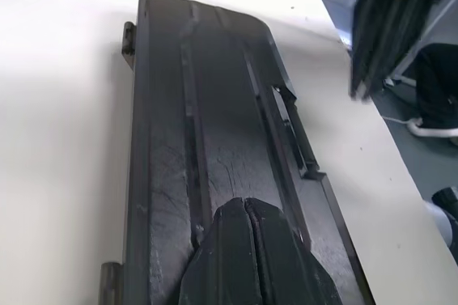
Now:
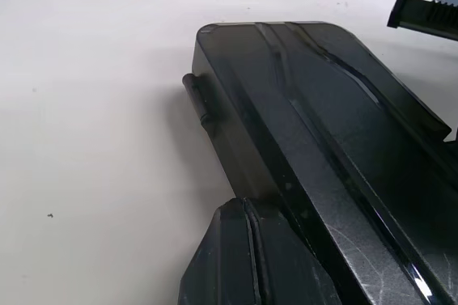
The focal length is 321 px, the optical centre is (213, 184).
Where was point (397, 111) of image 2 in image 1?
[242, 58]
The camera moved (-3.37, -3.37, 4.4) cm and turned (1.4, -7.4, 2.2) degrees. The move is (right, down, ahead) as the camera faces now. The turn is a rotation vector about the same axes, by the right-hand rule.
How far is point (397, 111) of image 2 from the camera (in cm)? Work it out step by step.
In image 1: (242, 58)
Lens distortion: small
Corrected for the turn = (242, 58) rotated by (-1.4, 7.4, -2.2) degrees = (279, 63)
Parallax in x = 279 - 397 = -118 px
Pixels from centre = 279 - 213 = 66 px
Depth = (focal length * move right - pixels from centre * move ahead) / parallax = (321 * (-3.37) - 66 * 4.4) / (-118) = (-1081.77 - 290.4) / (-118) = -1372.17 / (-118) = 11.6 cm
